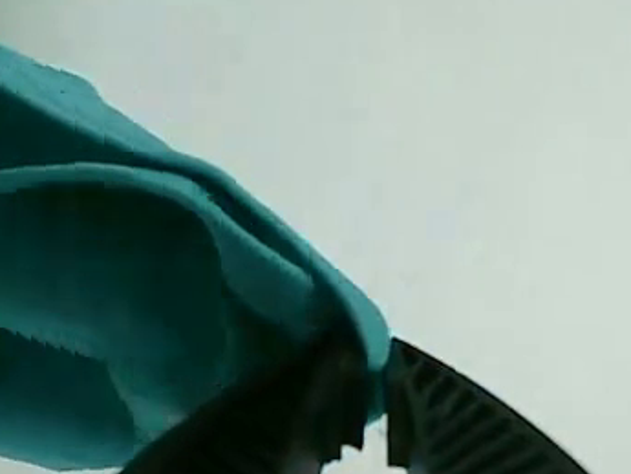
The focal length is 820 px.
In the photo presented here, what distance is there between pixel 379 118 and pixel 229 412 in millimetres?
224

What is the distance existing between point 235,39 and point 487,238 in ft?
0.414

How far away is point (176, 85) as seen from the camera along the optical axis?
0.298 m

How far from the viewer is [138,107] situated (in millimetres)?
292

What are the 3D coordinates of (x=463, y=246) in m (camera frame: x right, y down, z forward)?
(0.060, 0.004, 0.330)

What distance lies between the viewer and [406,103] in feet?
1.077

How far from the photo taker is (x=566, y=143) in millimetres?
354

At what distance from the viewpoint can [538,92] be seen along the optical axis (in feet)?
1.153

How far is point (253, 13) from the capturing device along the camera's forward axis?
31.1 centimetres

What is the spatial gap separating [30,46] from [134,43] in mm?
33

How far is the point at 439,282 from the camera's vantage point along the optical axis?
12.76 inches

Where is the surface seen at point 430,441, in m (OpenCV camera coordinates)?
(0.015, 0.027, 0.107)

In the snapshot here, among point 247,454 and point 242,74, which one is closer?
point 247,454

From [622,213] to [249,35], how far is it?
0.596 ft

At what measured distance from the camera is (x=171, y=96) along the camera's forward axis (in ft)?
0.973

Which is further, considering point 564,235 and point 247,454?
point 564,235

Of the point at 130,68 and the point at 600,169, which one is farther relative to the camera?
the point at 600,169

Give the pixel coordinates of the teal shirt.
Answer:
[50, 279]
